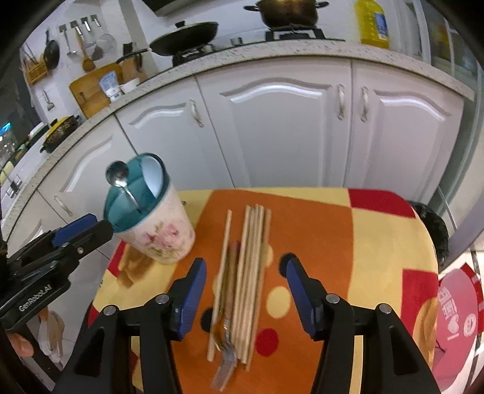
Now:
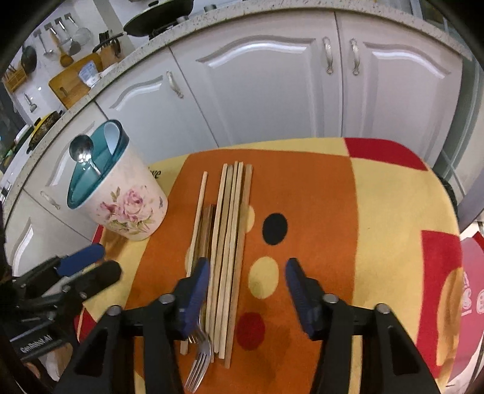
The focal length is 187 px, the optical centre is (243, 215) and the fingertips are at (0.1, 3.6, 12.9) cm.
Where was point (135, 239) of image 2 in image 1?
[164, 262]
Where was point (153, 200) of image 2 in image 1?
[186, 232]
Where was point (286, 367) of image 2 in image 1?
[294, 370]
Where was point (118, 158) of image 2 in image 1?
[163, 196]
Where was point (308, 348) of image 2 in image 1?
[312, 356]
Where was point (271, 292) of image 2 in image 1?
[284, 314]
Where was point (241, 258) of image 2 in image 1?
[261, 286]
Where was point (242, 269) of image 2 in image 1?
[262, 295]
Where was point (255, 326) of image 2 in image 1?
[271, 339]
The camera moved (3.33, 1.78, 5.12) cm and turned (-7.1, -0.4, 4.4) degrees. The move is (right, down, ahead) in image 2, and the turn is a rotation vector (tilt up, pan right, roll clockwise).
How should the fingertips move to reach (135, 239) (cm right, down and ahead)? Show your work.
Match in image 1: (164, 262)
Lens distortion: too large to triangulate
Estimated depth ≈ 23.5 cm
Right of the camera ≈ -15.7 cm
Down from the camera ≈ 3.5 cm
Offset = (right, down, depth) − fingertips = (-15.7, 3.5, 23.5) − (0.1, 3.6, 12.9) = (-15.8, -0.1, 10.6) cm
If I closed now, would that point be between the fingertips? no
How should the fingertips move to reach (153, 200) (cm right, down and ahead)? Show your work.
Match in image 1: (186, 232)
Lens distortion: too large to triangulate
Estimated depth ≈ 22.3 cm
Right of the camera ≈ -11.9 cm
Down from the camera ≈ -1.9 cm
Offset = (right, down, depth) − fingertips = (-11.9, -1.9, 22.3) − (0.1, 3.6, 12.9) = (-12.0, -5.5, 9.4) cm
If I closed now, would that point be between the fingertips? no
